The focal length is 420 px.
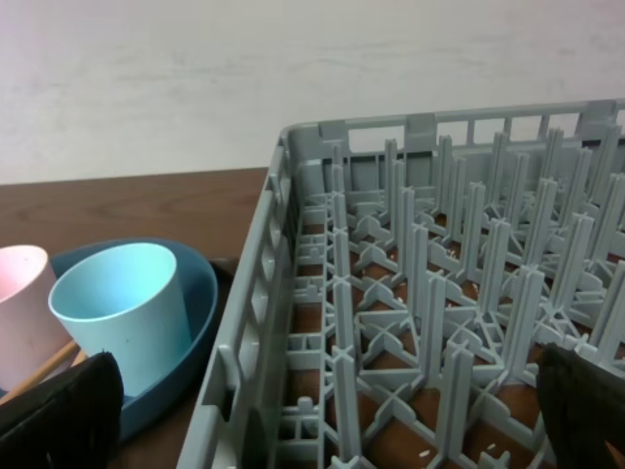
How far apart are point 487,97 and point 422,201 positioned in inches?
7.89

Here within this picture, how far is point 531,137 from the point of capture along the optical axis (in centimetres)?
49.8

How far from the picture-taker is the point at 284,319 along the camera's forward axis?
30.2 centimetres

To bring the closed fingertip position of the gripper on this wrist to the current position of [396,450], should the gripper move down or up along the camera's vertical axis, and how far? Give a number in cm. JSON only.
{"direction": "down", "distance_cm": 9.0}

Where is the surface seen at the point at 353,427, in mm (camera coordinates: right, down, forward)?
(21, 99, 216)

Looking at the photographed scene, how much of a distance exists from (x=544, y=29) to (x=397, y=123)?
23.5cm

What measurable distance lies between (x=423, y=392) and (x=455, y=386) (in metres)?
0.070

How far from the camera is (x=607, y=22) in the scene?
487mm

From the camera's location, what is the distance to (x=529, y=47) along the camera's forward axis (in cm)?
50.6

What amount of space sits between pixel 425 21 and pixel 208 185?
13.62 inches

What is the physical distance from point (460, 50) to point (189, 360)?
1.547 ft

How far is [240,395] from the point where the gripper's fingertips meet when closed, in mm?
114

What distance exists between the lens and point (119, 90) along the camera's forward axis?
0.572m

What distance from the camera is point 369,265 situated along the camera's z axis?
0.385 m

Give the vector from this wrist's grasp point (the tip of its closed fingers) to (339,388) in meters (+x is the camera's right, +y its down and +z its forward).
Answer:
(0.011, 0.040, 0.110)

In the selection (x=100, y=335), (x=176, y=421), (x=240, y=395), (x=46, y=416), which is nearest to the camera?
(x=46, y=416)

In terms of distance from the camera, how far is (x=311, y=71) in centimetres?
54.0

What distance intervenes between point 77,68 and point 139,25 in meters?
0.110

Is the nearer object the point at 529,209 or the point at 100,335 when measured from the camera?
the point at 100,335

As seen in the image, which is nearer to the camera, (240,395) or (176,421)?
(240,395)

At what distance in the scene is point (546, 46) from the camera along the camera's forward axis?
1.653ft

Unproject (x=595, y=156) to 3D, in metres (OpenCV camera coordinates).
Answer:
(0.297, -0.081, 0.434)

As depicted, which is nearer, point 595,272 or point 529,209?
point 595,272

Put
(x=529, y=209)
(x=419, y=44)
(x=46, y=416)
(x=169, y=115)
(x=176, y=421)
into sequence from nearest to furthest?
(x=46, y=416) < (x=176, y=421) < (x=529, y=209) < (x=419, y=44) < (x=169, y=115)

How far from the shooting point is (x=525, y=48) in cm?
50.7

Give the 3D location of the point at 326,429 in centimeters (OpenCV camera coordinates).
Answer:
(0.8, 11.3, 24.5)

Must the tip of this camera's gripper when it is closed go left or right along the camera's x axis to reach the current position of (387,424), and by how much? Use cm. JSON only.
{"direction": "right", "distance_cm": 4.4}
